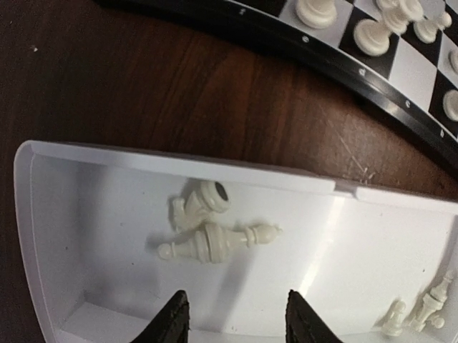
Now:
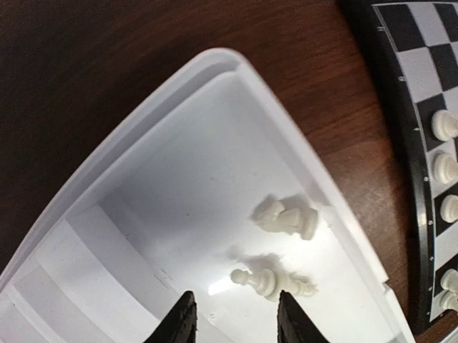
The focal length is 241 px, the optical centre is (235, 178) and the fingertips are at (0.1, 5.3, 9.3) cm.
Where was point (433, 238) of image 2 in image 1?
[384, 82]
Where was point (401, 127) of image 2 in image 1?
[234, 27]
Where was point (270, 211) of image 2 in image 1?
[176, 212]
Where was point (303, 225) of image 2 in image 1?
[204, 202]
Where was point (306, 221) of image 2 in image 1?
[203, 196]
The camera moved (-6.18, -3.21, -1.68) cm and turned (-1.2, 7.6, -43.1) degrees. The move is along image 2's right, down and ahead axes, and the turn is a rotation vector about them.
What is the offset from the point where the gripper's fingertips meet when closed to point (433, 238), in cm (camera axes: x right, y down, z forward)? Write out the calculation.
In image 1: (384, 82)
Lens distortion: too large to triangulate
Depth by eye ≈ 12.6 cm
Right of the camera ≈ 13.8 cm
Down from the camera ≈ 4.2 cm
From the fingertips = (right, down, depth) - fingertips = (13.8, 4.2, 12.6) - (0.1, 5.3, 9.3) = (13.7, -1.1, 3.3) cm
Is that point where the fingertips would close? no
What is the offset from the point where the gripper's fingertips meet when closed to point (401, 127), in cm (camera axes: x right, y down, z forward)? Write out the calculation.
In image 1: (234, 27)
Lens distortion: too large to triangulate
Depth by eye ≈ 11.4 cm
Right of the camera ≈ 9.5 cm
Down from the camera ≈ -2.9 cm
From the fingertips = (right, down, depth) - fingertips = (9.5, -2.9, 11.4) - (0.1, 5.3, 9.3) = (9.4, -8.2, 2.1) cm
Is that point where the fingertips would close? no
